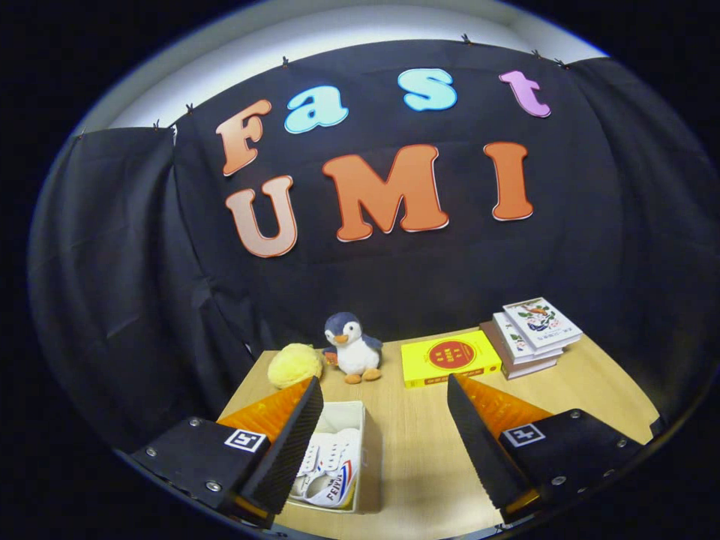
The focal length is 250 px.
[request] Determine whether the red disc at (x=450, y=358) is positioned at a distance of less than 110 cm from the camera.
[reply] Yes.
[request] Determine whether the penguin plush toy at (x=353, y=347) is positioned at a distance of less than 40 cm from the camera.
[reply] No.
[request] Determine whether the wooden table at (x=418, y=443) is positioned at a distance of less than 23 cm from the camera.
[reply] No.
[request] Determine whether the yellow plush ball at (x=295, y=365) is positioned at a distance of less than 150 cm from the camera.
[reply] Yes.
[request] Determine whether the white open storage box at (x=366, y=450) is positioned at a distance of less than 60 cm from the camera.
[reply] Yes.
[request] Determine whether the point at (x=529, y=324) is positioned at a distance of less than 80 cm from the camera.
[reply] Yes.
